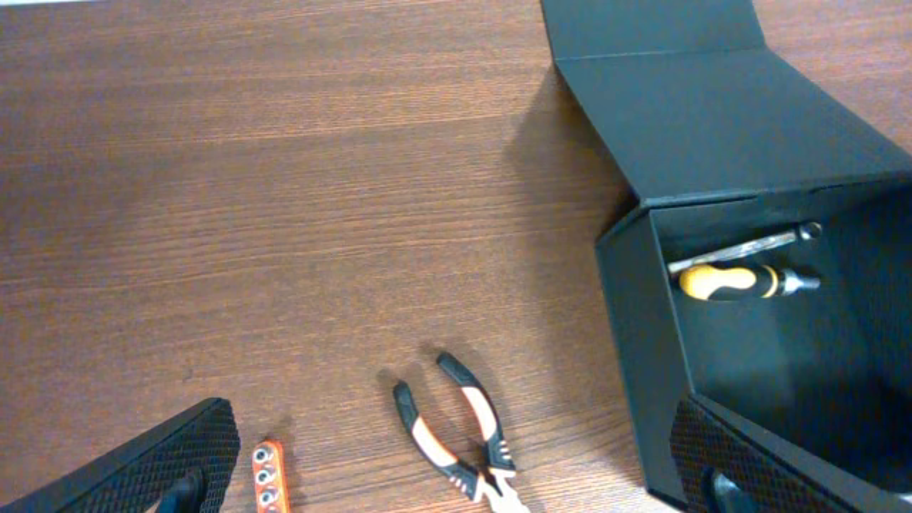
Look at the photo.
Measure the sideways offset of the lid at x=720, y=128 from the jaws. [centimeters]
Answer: Around 19.3 centimeters to the right.
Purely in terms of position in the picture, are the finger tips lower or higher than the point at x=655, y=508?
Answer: The finger tips are higher in the picture.
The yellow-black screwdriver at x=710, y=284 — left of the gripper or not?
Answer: Nope.
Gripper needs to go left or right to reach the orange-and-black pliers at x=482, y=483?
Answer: Going by the photo, right.
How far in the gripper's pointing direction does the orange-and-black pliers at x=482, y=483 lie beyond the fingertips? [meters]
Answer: 0.132 meters forward.
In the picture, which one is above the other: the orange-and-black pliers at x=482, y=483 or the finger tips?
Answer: The finger tips appear above the orange-and-black pliers at x=482, y=483 in the picture.
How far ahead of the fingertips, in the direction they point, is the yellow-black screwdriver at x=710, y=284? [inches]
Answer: About 8.5 inches.
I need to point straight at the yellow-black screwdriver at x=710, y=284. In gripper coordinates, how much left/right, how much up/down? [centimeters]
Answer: Move the gripper 18.1 centimeters to the right and 9.0 centimeters down.
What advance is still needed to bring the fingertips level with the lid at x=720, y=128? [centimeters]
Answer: It's 27.5 centimeters.
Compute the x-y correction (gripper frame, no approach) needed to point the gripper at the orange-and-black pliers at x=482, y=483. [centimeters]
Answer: The sideways and vertical offset from the gripper's axis to the orange-and-black pliers at x=482, y=483 is 1.7 centimeters to the right and 19.0 centimeters down.
